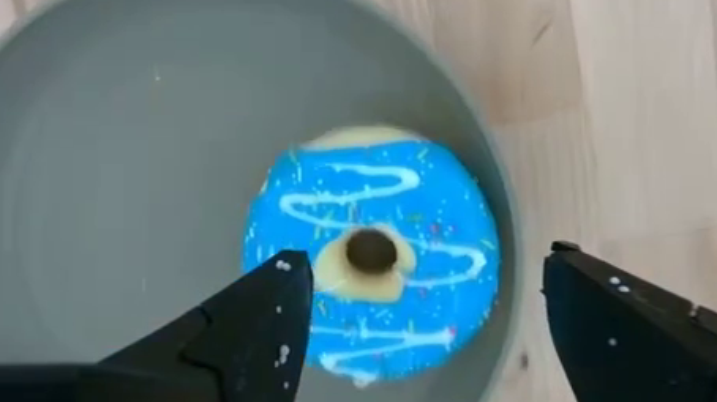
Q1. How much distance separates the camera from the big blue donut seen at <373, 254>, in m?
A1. 0.164 meters.

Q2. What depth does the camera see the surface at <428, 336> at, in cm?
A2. 16.2 centimeters.

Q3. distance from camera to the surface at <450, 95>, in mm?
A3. 175 millimeters.

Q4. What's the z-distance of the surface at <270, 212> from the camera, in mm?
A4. 159 millimeters.

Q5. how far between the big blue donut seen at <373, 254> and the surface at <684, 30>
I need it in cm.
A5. 13.0 centimeters.

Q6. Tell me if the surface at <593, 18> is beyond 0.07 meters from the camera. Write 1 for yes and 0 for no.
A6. 1

